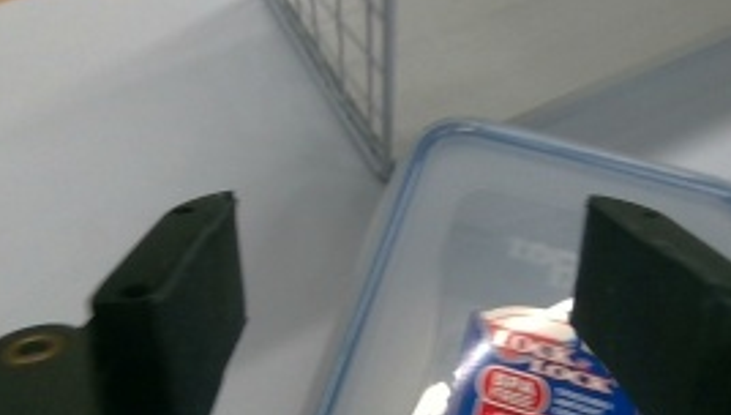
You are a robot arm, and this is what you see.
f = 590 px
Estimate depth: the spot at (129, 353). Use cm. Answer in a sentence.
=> The spot at (129, 353) lies at roughly 7.5 centimeters from the camera.
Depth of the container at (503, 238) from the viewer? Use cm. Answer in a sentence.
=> Judging by eye, the container at (503, 238) is 18.8 centimeters from the camera.
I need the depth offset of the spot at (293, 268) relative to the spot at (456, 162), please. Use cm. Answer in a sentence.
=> Relative to the camera, the spot at (293, 268) is deeper than the spot at (456, 162) by 5.2 centimeters.
